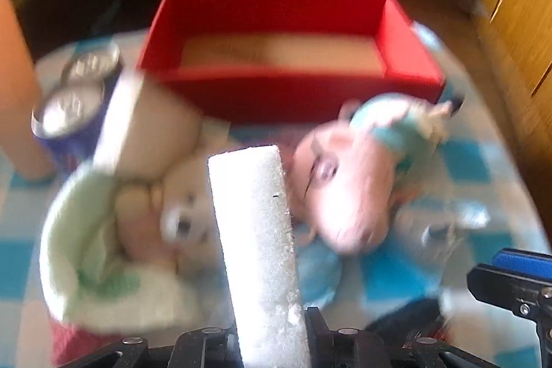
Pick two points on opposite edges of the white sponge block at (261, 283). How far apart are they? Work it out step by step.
Real size ≈ 1.9 cm
Opposite edges: (229, 288), (297, 278)
Apparent size = sqrt((297 - 229)^2 + (288 - 278)^2) = 69 px
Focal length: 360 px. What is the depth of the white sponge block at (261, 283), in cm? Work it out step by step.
Depth = focal length * real size / apparent size = 360 * 1.9 / 69 = 9.9 cm
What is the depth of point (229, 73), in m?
0.281
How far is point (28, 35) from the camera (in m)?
0.435
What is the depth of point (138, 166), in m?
0.215
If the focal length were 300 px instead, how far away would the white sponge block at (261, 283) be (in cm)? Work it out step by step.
Depth = focal length * real size / apparent size = 300 * 1.9 / 69 = 8.3 cm
